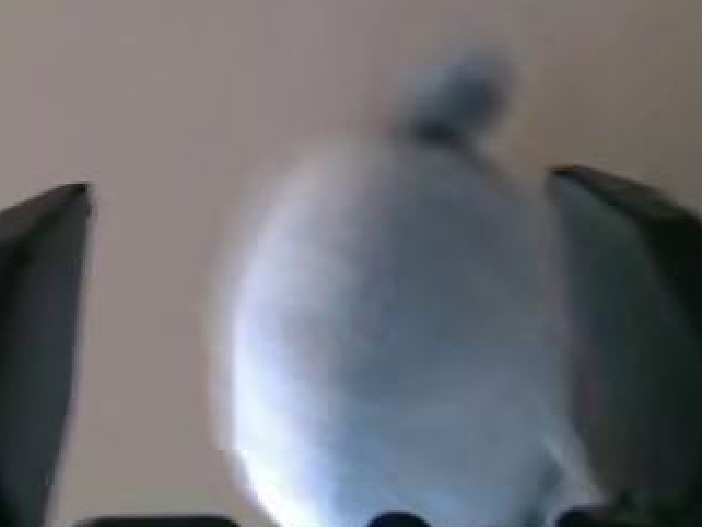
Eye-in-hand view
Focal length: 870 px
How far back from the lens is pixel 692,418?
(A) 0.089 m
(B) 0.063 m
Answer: (A) 0.089 m
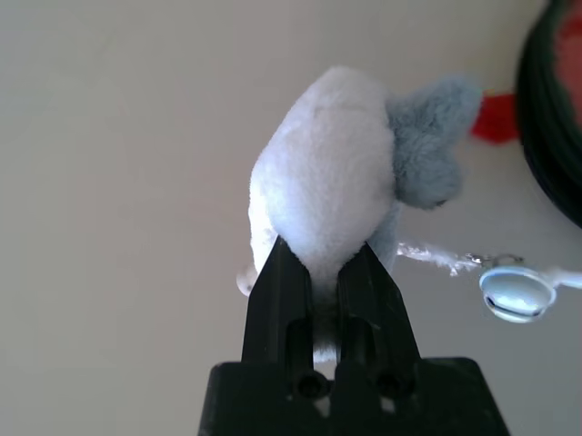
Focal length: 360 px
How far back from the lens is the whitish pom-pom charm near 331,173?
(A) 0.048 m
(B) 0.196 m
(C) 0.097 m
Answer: (C) 0.097 m
